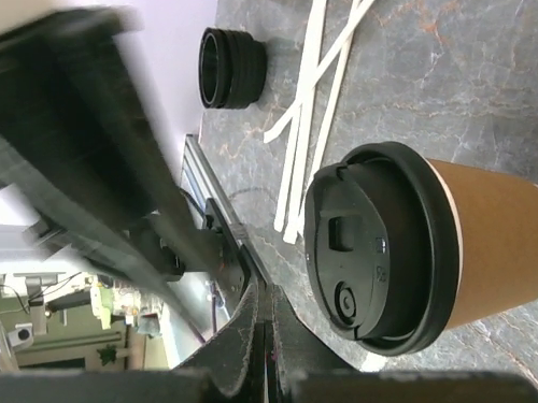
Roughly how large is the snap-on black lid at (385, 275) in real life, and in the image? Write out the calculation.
Actual size ≈ 8.1 cm
Edges: (367, 145), (397, 353)
Size in pixels = √((397 - 367)² + (353 - 145)²) = 210 px
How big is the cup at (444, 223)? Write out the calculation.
Actual size ≈ 11.1 cm
Edges: (311, 283), (535, 184)
Size in pixels = √((535 - 311)² + (283 - 184)²) = 245 px
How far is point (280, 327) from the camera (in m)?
0.10
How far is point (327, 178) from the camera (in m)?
0.18
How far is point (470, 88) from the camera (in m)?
0.24
